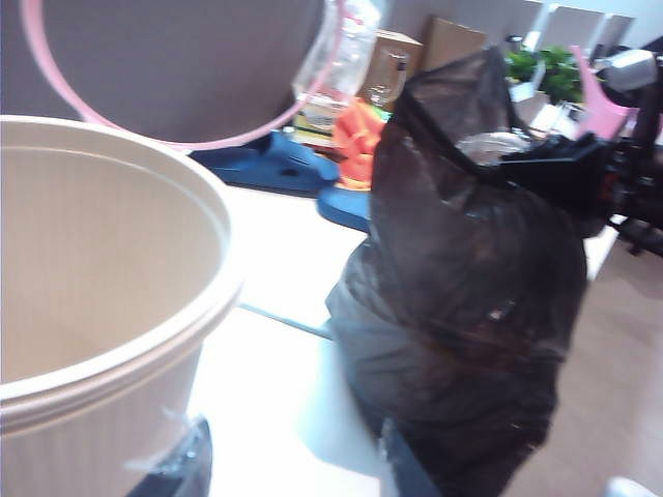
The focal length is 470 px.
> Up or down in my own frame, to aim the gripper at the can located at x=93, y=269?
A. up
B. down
B
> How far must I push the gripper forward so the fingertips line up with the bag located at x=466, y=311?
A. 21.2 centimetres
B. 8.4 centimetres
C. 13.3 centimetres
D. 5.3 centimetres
A
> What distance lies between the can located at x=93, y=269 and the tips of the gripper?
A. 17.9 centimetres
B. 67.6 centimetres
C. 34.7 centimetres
C
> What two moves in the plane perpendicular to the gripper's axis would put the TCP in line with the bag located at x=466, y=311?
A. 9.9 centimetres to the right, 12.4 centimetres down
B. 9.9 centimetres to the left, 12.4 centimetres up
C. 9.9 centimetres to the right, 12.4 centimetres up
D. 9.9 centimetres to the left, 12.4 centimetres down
A
